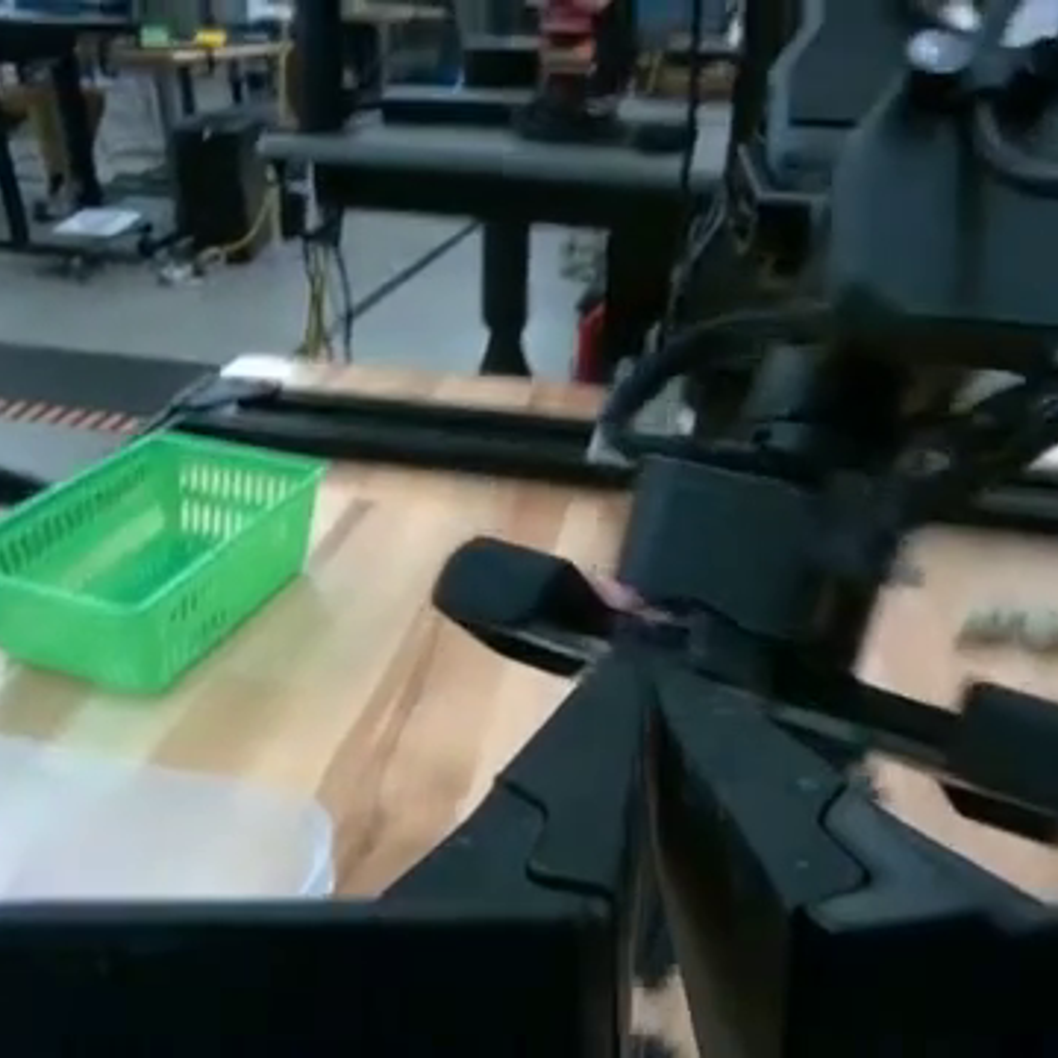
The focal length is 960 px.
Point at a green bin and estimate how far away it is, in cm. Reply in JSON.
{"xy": [121, 571], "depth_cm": 50.2}
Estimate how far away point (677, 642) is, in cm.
22.6
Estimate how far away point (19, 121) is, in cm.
412.2
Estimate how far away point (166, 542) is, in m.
0.53
